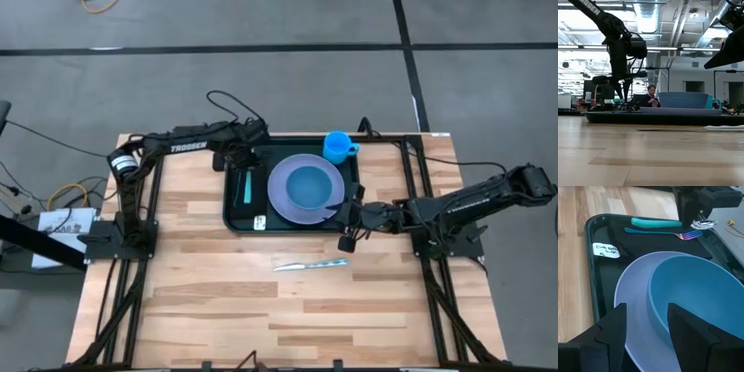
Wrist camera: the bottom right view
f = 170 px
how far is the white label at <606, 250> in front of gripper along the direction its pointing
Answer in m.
0.220 m forward.

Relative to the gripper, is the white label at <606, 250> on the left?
Yes

